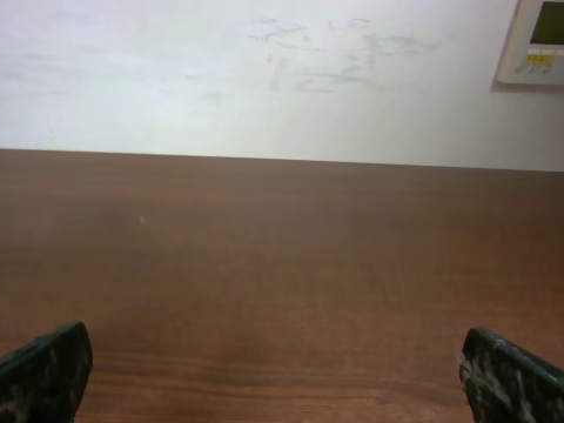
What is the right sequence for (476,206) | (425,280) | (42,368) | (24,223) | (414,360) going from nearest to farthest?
(42,368)
(414,360)
(425,280)
(24,223)
(476,206)

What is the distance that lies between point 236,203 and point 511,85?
17.44 inches

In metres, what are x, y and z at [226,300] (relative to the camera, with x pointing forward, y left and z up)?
(0.344, 0.050, -0.080)

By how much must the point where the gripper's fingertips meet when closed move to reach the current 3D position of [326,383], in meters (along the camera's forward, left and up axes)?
(0.182, -0.033, -0.090)

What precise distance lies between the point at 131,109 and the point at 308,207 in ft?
1.050

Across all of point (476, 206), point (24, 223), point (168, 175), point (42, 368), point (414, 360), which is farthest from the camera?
point (168, 175)

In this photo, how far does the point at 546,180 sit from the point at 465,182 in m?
0.141

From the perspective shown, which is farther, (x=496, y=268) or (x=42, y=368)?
(x=496, y=268)

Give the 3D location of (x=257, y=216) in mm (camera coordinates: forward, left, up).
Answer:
(472, 30, -6)

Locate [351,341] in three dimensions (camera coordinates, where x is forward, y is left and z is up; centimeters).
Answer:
(31.1, -5.7, -10.6)

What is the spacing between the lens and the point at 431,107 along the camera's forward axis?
0.582m

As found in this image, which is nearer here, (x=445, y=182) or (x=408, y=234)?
(x=408, y=234)

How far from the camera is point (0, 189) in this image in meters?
0.499

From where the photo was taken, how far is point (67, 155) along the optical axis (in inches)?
23.84

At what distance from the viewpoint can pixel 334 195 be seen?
0.528m

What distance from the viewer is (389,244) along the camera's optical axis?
1.418 feet

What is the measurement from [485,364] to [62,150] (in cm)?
68.3

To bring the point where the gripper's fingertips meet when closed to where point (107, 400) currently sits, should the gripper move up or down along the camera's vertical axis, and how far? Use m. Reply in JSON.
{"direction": "down", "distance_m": 0.094}

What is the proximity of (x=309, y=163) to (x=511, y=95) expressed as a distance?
0.320 meters

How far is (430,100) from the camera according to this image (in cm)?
57.7

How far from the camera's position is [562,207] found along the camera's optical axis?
0.529 meters

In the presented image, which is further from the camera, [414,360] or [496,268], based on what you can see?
[496,268]

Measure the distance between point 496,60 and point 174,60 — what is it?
464 mm

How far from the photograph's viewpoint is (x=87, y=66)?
551 millimetres

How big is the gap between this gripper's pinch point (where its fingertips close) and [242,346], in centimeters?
22.1

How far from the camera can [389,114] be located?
588 mm

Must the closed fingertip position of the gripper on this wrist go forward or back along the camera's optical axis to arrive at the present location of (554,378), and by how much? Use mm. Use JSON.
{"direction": "back", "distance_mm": 27}
